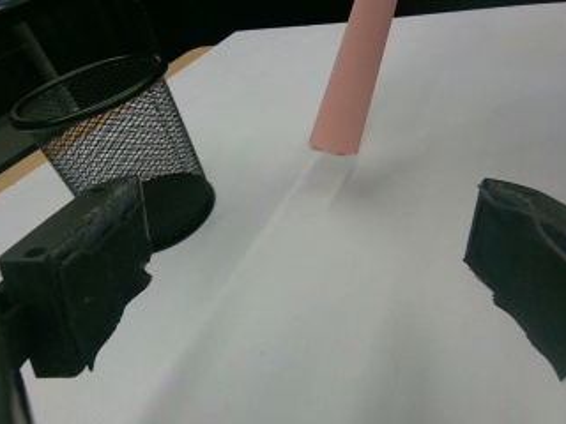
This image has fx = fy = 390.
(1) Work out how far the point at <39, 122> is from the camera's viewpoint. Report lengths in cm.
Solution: 18.6
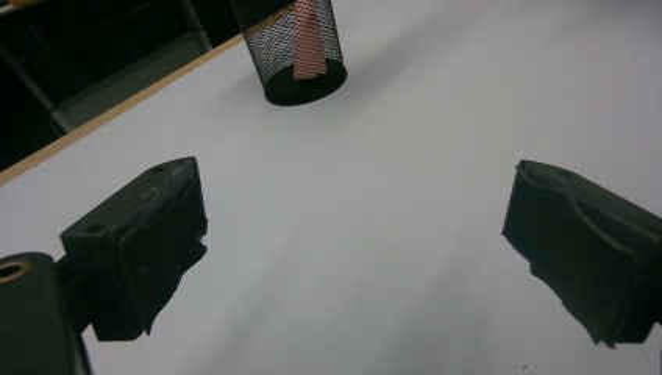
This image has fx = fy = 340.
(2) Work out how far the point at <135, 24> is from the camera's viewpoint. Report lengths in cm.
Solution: 152.9
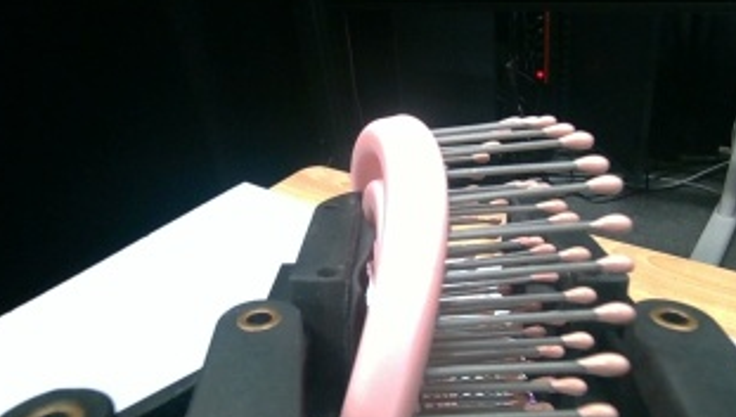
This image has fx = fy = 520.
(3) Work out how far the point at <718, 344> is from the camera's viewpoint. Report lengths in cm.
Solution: 6.6
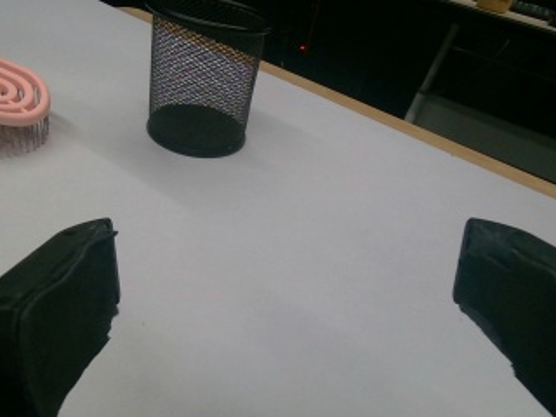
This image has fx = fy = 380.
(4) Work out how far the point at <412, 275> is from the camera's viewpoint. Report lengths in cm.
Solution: 24.5
